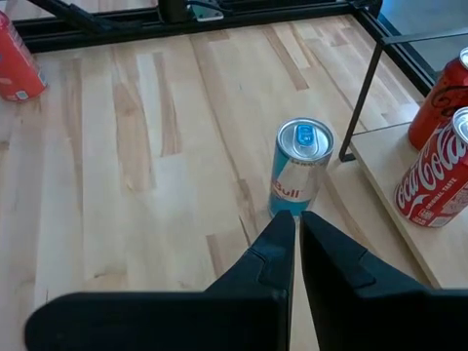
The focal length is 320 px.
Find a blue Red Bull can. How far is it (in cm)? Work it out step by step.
Pixel: (304, 145)
Opposite edges: (273, 164), (325, 171)
Size in pixels = √((325 - 273)² + (171 - 164)²) = 52 px
True size ≈ 4.9 cm
Distance from the camera = focal length × true size / size in pixels = 320 × 4.9 / 52 = 30.2 cm
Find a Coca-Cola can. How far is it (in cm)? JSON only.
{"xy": [466, 156], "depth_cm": 25.1}
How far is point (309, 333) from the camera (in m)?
0.313
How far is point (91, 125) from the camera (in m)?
0.450
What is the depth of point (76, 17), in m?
0.527
